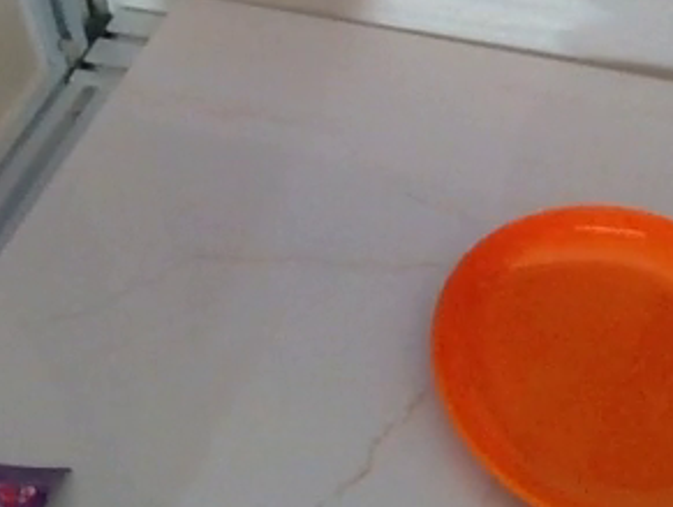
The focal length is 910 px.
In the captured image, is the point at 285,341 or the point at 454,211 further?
the point at 454,211

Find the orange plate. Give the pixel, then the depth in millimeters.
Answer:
[625,369], 375 millimeters

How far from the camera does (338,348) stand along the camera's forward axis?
38.7 centimetres

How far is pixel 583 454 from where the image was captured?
13.91 inches

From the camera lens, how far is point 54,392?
14.82 inches

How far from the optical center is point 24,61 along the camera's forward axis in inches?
20.97

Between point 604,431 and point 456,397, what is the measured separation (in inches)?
2.33

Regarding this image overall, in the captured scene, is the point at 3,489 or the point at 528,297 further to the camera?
the point at 528,297

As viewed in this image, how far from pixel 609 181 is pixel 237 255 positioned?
0.602 ft

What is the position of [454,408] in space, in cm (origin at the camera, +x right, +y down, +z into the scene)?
(4.5, 5.8, 35.1)

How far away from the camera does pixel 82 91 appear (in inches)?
20.12

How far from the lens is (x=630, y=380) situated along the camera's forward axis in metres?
0.373

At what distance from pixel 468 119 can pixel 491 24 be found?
65mm

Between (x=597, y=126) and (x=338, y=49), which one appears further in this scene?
(x=338, y=49)

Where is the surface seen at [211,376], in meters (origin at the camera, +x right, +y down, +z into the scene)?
(-0.052, 0.050, 0.380)

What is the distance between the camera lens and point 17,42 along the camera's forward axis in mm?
522

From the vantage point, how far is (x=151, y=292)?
0.406 m

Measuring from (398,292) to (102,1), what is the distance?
288 mm
